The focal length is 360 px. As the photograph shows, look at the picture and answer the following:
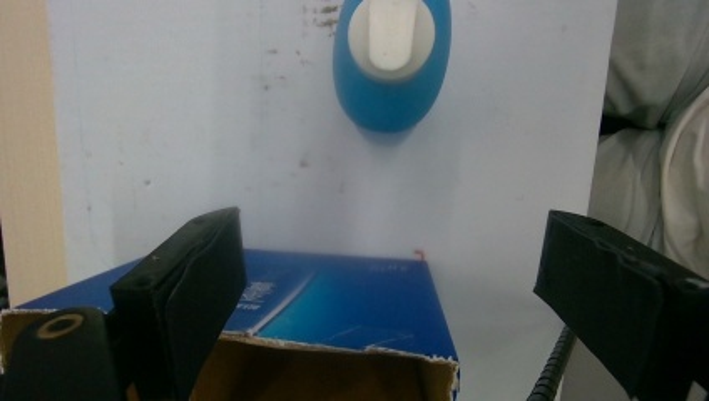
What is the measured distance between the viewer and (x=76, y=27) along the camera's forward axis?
336mm

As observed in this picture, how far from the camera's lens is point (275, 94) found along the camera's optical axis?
0.328 m

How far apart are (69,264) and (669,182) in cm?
66.3

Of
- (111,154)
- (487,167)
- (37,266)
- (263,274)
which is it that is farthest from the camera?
(37,266)

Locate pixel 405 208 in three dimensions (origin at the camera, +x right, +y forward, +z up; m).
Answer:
(0.046, 0.333, -0.006)

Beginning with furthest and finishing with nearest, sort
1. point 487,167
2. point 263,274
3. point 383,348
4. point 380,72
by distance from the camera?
point 487,167 → point 263,274 → point 383,348 → point 380,72

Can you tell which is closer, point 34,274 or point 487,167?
point 487,167

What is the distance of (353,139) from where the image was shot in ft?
1.075

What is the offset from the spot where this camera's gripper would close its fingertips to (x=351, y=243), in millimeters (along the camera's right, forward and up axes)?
(-12, 227, -32)

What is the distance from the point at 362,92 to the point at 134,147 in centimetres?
29.0

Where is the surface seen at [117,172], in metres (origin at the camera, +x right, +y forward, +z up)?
(-0.231, 0.352, 0.027)

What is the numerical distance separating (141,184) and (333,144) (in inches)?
7.60

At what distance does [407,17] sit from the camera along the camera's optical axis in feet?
0.429

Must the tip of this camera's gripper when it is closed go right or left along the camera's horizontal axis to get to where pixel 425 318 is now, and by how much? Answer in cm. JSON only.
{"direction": "right", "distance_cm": 3.3}

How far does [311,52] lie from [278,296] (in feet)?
0.691

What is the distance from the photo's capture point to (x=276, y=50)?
32.3 centimetres

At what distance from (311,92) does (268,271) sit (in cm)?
16.0

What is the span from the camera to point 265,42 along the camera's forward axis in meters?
0.323

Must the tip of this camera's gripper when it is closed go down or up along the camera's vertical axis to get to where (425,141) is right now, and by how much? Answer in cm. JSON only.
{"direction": "up", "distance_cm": 6.1}

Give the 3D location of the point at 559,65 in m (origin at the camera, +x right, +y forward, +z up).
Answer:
(0.174, 0.306, 0.115)

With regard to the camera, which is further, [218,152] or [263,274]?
[218,152]

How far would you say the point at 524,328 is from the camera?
340mm

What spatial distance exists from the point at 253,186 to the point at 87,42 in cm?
20.5

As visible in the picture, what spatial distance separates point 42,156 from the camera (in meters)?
0.358

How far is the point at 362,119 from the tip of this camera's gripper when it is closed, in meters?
0.072

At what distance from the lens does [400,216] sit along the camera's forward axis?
1.096 feet

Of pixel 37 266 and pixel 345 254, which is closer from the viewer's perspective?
pixel 345 254
